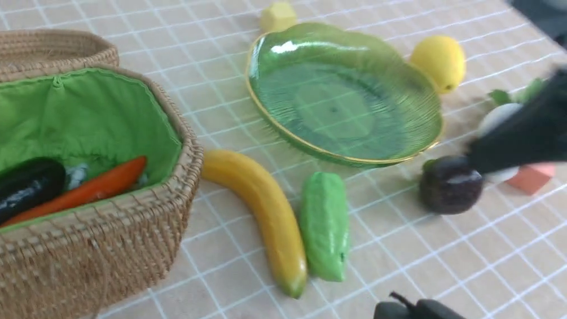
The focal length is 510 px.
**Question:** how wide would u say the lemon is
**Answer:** 0.074 m

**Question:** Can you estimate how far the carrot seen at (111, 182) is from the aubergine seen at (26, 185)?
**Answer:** 0.069 m

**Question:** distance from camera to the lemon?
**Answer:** 0.667 m

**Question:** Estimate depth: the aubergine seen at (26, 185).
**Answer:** 0.422 m

